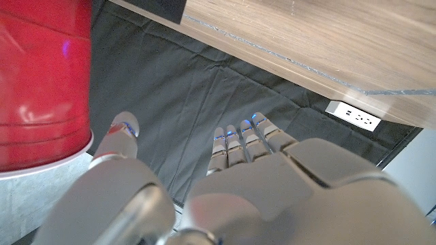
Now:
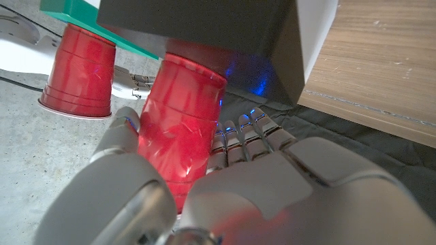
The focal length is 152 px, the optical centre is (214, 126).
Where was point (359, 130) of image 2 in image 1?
[275, 80]
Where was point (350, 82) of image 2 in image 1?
[259, 20]
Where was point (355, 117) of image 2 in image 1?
[271, 67]
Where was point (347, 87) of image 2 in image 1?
[259, 28]
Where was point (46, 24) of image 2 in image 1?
out of view
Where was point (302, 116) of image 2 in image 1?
[233, 67]
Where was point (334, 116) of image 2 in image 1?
[258, 68]
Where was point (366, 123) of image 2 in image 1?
[279, 73]
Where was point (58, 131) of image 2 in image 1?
out of view
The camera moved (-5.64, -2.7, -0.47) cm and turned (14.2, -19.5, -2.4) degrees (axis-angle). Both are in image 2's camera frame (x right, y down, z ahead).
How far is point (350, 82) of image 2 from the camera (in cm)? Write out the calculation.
Match in image 1: (259, 20)
Lens distortion: small, but non-square pixels can throw off triangulation
Estimated depth ≈ 24.6 cm
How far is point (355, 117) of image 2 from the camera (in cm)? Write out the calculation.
Match in image 1: (271, 67)
Lens distortion: small, but non-square pixels can throw off triangulation
Estimated depth ≈ 47.0 cm
